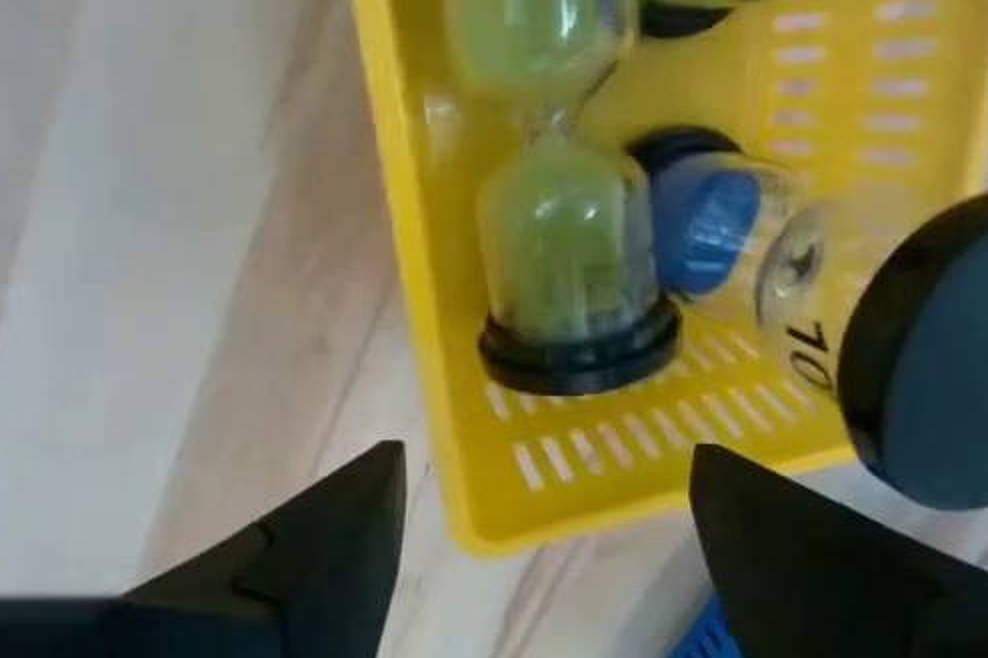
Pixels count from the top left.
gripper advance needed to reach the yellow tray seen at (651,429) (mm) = 41
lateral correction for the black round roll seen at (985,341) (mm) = right 52
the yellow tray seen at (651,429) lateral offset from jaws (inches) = right 1.1
